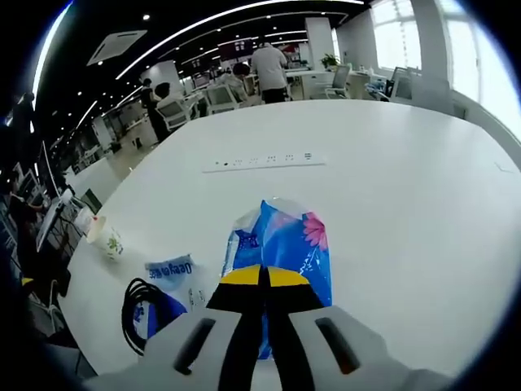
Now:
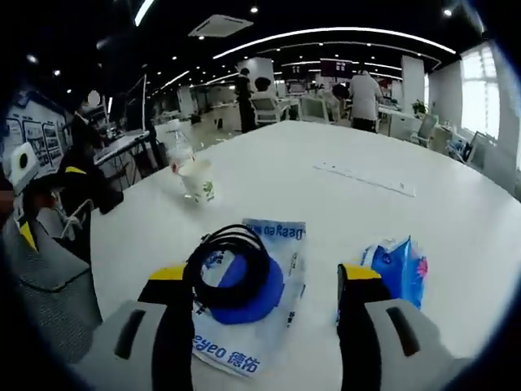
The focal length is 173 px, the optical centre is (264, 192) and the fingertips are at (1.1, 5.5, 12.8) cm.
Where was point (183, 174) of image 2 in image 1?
[90, 241]
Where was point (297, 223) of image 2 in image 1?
[183, 257]
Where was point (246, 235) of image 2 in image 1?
[142, 287]
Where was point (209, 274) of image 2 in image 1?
[140, 326]
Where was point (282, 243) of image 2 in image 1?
[179, 280]
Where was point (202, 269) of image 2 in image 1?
[134, 324]
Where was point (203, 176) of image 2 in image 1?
[104, 235]
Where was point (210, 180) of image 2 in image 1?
[111, 236]
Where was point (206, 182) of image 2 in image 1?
[109, 240]
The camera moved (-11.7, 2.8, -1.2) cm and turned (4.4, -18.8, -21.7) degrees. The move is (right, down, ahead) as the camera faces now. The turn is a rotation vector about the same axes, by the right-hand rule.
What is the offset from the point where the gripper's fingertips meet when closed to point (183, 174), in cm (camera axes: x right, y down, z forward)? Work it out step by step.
Same point in image 1: (90, 241)
Lens distortion: too large to triangulate
Estimated depth ≈ 30.5 cm
Right of the camera ≈ -15.5 cm
Down from the camera ≈ -3.5 cm
Offset = (right, down, depth) − fingertips = (-15.5, -3.5, 30.5) − (1.1, 5.5, 12.8) = (-16.6, -9.0, 17.7) cm
Is that point where the fingertips would close? no
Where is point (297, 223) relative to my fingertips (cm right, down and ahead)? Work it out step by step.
Same point in image 1: (183, 257)
Lens distortion: too large to triangulate
Estimated depth ≈ 23.8 cm
Right of the camera ≈ 4.7 cm
Down from the camera ≈ 4.4 cm
Offset = (right, down, depth) − fingertips = (4.7, 4.4, 23.8) − (1.1, 5.5, 12.8) = (3.6, -1.1, 11.0) cm
Is that point where the fingertips would close? no
